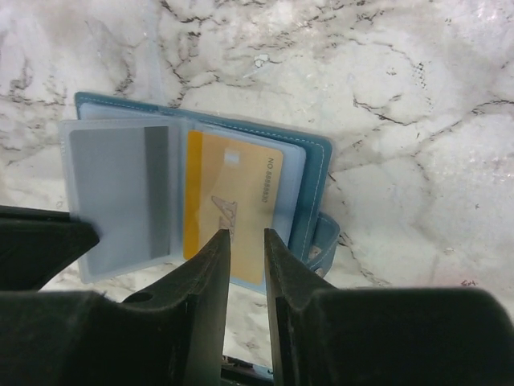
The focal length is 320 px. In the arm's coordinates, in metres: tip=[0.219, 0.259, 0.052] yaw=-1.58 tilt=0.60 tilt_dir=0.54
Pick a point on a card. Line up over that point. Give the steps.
Card: at (233, 174)
Spot straight below the gripper: (264, 214)
Gap right in the image: about -0.016 m
Gap up in the image: about 0.022 m
Image right, in the arm's axes = (cos(yaw), sin(yaw)) = (cos(-1.58), sin(-1.58)) = (-0.009, -1.000)
Image up, in the arm's axes = (-sin(yaw), cos(yaw)) = (1.000, -0.009)
Move = gap right * image right + gap up * image up = -0.016 * (-0.009, -1.000) + 0.022 * (1.000, -0.009) = (0.022, 0.016) m
Target = tip + move = (0.219, 0.259) + (0.022, 0.016) = (0.241, 0.275) m
Length of the move = sqrt(0.022^2 + 0.016^2) = 0.027 m
Lined up before moving (within 0.02 m)? 0.027 >= 0.02, so no
